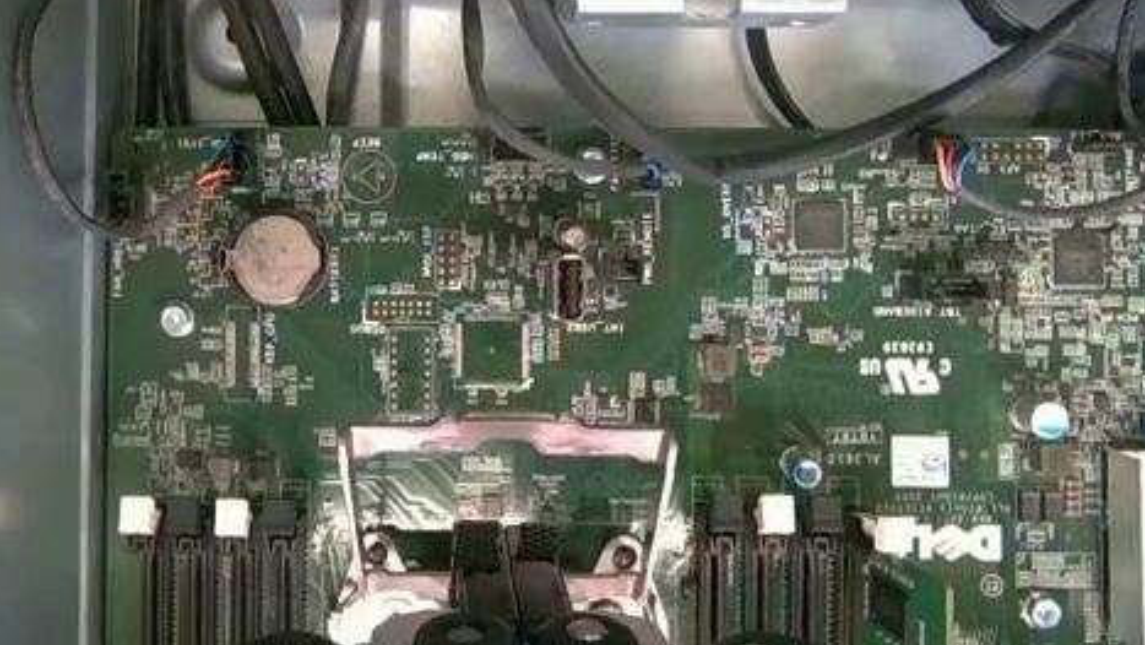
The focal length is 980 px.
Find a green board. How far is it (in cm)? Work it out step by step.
Location: (847, 320)
Edges: (111, 412), (1101, 457)
Size in pixels = √((1101 - 111)² + (457 - 412)²) = 991 px
Real size ≈ 22.4 cm
Depth = focal length × real size / size in pixels = 980 × 22.4 / 991 = 22.2 cm
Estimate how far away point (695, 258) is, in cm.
22.0
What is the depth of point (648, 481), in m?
0.213
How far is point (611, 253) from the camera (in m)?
0.219
